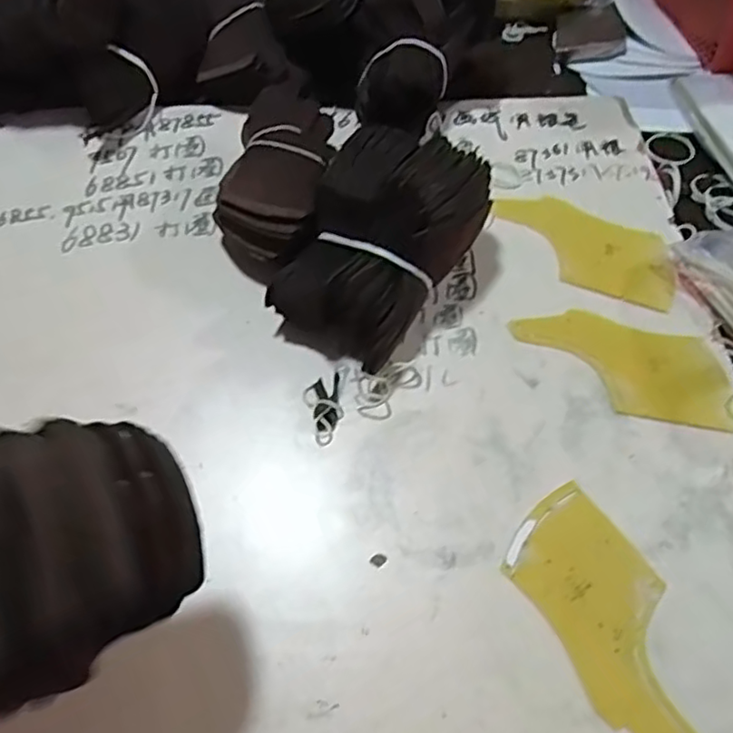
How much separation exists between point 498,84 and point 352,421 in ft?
1.358

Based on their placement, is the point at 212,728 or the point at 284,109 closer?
the point at 212,728

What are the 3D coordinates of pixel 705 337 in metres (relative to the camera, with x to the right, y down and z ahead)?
(0.242, -0.020, 0.454)

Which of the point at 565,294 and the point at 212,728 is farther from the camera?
the point at 565,294

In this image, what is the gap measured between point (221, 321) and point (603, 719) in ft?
1.118

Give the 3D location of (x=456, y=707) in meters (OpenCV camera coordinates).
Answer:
(0.047, 0.176, 0.329)

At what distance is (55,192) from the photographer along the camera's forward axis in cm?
52.6

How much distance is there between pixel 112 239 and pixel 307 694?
366 millimetres

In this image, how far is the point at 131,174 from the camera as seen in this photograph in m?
0.543

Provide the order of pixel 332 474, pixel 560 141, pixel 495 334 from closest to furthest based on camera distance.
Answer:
pixel 332 474 → pixel 495 334 → pixel 560 141

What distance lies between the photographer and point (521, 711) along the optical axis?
0.327m

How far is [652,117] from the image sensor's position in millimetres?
591

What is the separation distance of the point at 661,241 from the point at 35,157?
0.530 m

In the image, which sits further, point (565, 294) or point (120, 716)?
point (565, 294)

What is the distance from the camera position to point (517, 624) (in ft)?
1.144

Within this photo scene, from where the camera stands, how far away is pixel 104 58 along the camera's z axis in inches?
22.17

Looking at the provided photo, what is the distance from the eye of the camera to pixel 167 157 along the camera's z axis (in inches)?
21.99

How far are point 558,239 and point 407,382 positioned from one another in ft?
0.600

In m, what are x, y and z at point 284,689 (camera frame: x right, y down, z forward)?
(-0.043, 0.170, 0.334)

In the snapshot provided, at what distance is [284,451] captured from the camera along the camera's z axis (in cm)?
40.5

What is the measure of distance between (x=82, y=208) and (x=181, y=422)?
22.7cm

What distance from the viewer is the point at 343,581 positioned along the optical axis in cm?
36.4

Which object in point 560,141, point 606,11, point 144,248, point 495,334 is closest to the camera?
point 495,334
